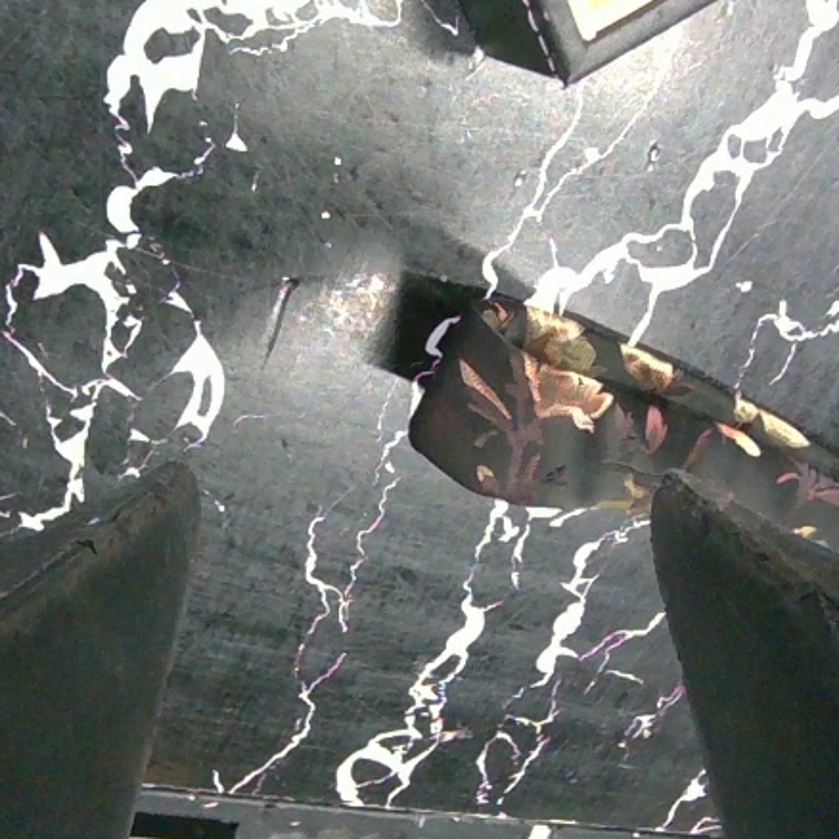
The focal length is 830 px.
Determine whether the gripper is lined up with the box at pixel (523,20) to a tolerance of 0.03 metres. No.
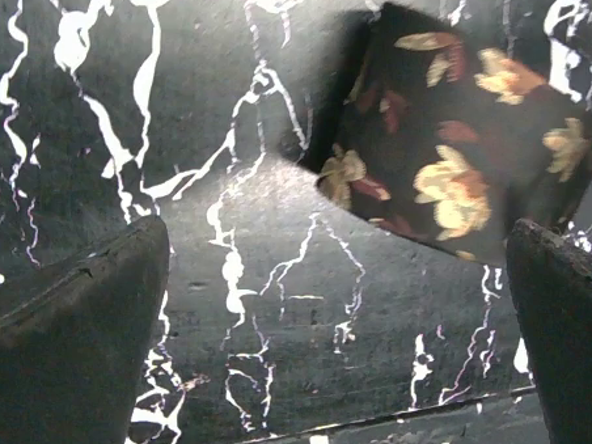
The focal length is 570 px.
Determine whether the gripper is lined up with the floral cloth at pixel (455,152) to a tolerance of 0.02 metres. No.
